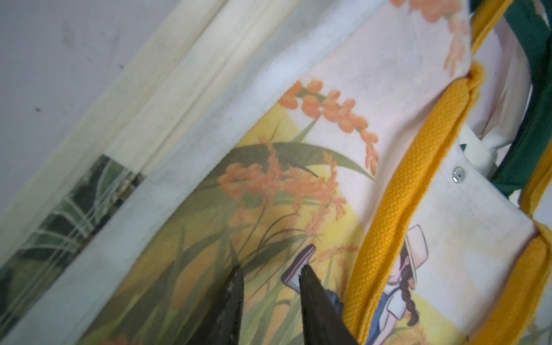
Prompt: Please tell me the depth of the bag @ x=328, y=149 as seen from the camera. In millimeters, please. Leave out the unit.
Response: 102

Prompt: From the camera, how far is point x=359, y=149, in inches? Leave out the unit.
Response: 4.3

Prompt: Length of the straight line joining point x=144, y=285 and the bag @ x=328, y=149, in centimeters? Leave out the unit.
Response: 10.3

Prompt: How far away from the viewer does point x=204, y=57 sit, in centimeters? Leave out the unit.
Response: 8.4

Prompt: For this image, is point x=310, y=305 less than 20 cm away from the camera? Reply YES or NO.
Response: YES

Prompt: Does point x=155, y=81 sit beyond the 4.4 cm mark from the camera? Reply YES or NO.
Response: YES

